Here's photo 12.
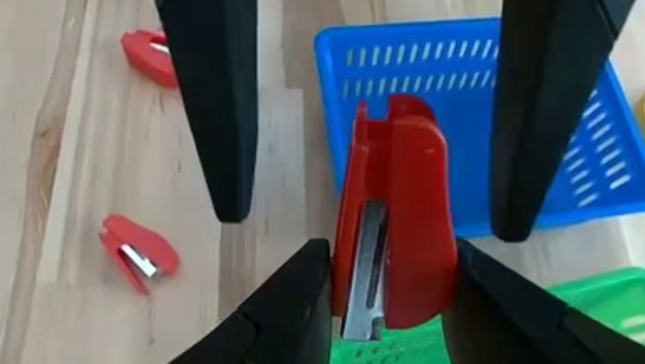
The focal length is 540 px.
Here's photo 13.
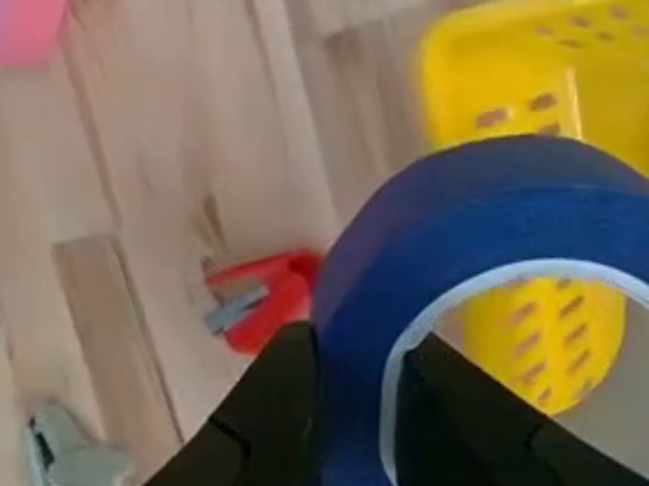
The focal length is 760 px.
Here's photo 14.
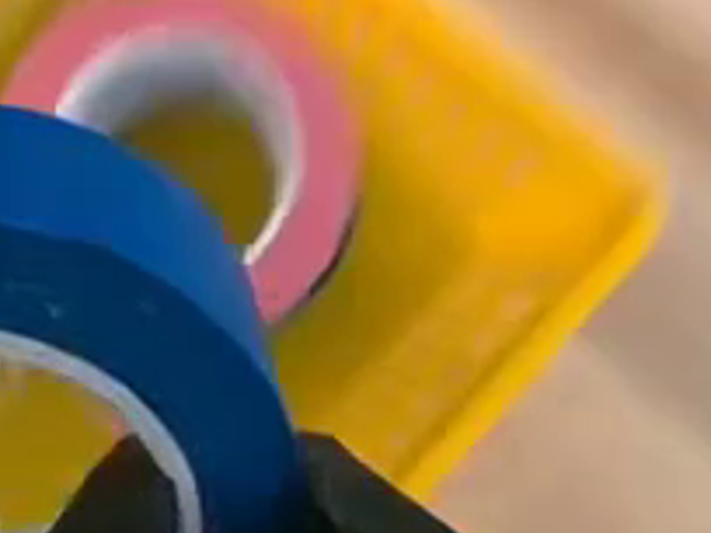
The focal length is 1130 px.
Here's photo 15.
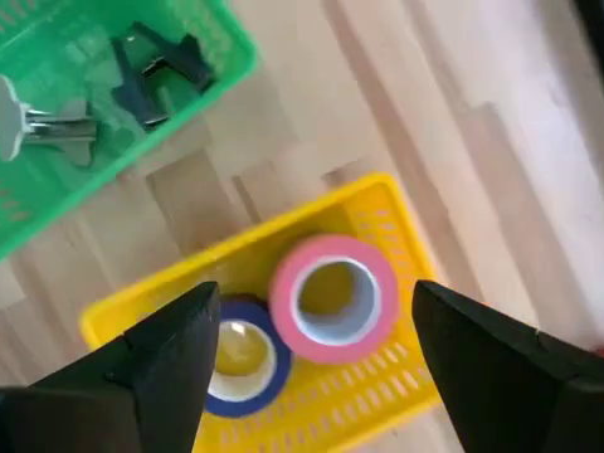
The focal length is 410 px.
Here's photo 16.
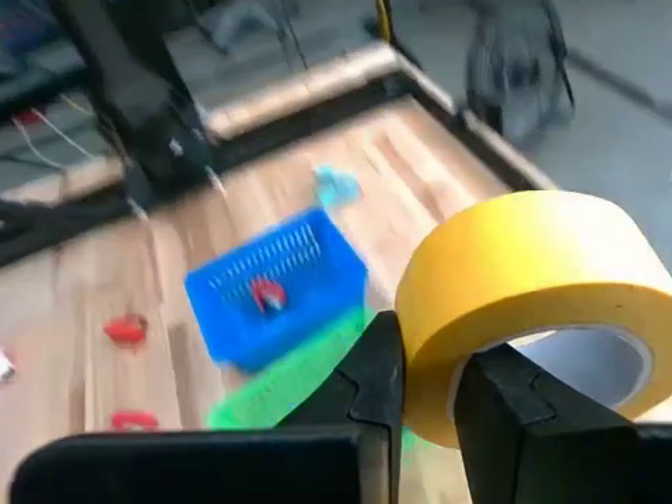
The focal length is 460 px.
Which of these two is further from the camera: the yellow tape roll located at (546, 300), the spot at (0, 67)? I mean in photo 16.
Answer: The spot at (0, 67).
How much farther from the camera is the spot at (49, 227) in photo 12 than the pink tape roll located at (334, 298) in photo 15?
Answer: 4.3 centimeters.
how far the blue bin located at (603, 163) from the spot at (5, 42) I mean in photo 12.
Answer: 34.6 centimeters.
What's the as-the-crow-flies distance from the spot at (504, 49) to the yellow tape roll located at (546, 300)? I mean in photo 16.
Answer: 191.2 centimeters.
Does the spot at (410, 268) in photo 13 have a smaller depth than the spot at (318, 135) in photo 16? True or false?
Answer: True.
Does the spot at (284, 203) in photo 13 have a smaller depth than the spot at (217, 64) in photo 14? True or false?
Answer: False.
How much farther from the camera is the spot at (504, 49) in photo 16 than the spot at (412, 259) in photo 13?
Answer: 159.5 centimeters.
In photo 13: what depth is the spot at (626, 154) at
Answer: 18.5 centimeters.
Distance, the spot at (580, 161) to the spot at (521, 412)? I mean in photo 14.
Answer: 7.0 centimeters.
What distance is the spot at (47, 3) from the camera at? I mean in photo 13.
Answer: 25.9 centimeters.
